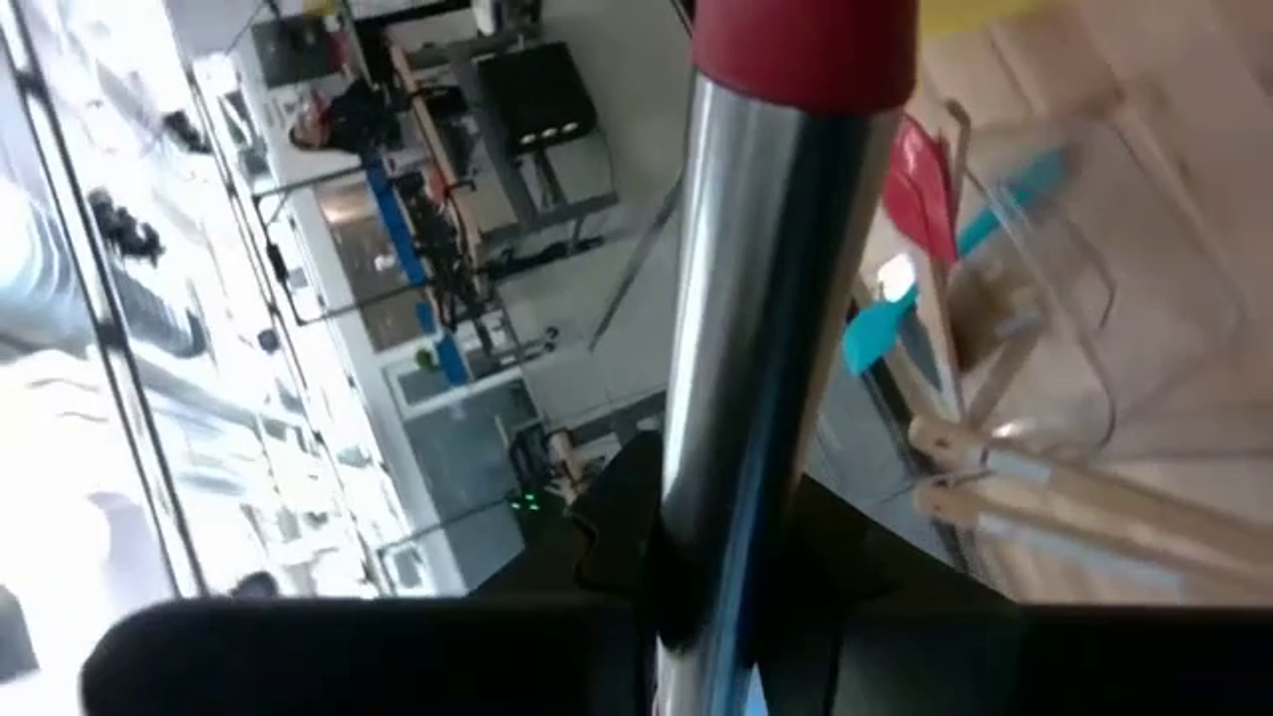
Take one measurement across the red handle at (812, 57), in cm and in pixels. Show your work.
Physical size ≈ 1.7 cm
Endpoints: (693, 57), (915, 57)
Size in pixels = 915 - 693 = 222 px
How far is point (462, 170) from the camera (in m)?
3.299
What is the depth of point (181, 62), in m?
3.452
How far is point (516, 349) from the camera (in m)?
3.778
